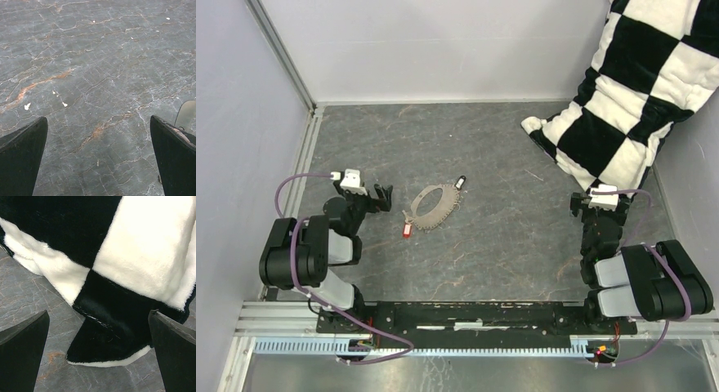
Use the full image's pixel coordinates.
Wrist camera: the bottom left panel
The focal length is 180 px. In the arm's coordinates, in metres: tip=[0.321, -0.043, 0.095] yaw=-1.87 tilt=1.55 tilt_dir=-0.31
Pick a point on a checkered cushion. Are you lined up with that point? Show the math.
Checkered cushion: at (112, 245)
Where the gripper would land, going straight down: (87, 345)
Gap right in the picture ≈ 0.010 m
Gap up in the picture ≈ 0.072 m
Picture right, in the arm's axes = (cos(yaw), sin(yaw)) = (cos(-1.87), sin(-1.87)) = (-0.295, -0.956)
Picture up, in the arm's axes = (-sin(yaw), cos(yaw)) = (0.956, -0.295)
Move = gap right · picture right + gap up · picture up = 0.010 · (-0.295, -0.956) + 0.072 · (0.956, -0.295) = (0.066, -0.031) m
New position = tip + move = (0.321, -0.043) + (0.066, -0.031) = (0.387, -0.074) m
Distance to move = √(0.066² + (-0.031)²) = 0.073 m
Lined up (within 0.02 m)? 0.073 ≥ 0.02, so no
